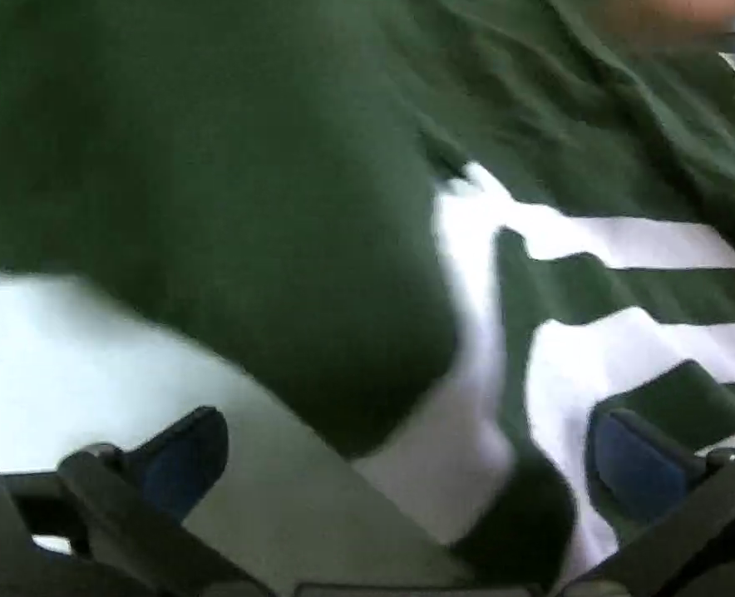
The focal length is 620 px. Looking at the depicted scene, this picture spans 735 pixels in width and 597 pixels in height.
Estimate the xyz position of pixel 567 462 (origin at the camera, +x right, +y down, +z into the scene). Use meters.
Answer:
(0.058, 0.049, 0.171)

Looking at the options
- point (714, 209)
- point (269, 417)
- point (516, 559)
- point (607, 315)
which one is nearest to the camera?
point (516, 559)

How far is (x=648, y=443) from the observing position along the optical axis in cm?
10.7

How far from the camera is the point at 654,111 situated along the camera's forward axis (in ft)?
0.985

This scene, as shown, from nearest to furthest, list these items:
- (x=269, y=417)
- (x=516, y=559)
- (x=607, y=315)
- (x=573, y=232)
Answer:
1. (x=516, y=559)
2. (x=269, y=417)
3. (x=607, y=315)
4. (x=573, y=232)

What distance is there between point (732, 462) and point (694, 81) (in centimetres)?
33.5

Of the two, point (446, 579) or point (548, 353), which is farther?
point (548, 353)

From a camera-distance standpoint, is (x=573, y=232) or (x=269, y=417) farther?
(x=573, y=232)

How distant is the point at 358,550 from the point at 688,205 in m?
0.232

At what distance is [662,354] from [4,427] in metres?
0.217

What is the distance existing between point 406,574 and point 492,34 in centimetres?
29.2

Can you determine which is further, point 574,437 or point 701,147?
point 701,147

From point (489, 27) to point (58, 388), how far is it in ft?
0.979

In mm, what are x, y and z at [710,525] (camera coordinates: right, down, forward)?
(45, 31, 71)

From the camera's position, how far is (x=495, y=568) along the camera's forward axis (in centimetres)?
15.9

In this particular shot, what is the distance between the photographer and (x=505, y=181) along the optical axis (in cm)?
24.9

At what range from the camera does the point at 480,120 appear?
0.270m

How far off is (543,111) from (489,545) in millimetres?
214

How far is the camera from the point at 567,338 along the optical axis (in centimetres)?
20.4

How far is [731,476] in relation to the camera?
0.081 m

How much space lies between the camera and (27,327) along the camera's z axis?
0.176m

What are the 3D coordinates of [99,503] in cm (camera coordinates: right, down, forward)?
(-4.0, 3.0, 8.2)

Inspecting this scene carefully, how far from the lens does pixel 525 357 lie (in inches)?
7.57
